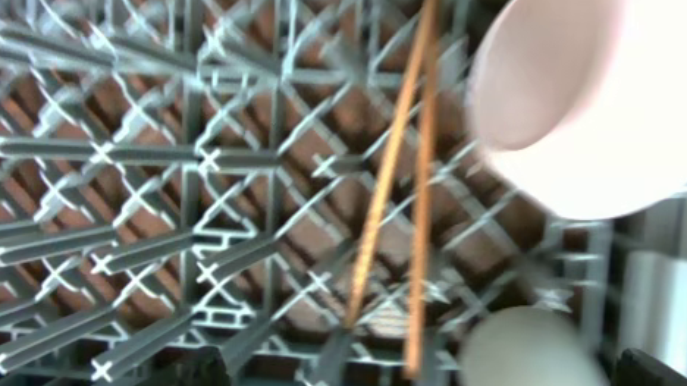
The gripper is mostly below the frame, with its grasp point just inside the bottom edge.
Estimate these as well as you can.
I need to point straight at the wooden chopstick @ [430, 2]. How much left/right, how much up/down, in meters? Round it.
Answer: right 0.01 meters, up 0.06 meters
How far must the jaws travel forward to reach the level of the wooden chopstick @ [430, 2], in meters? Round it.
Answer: approximately 0.23 meters
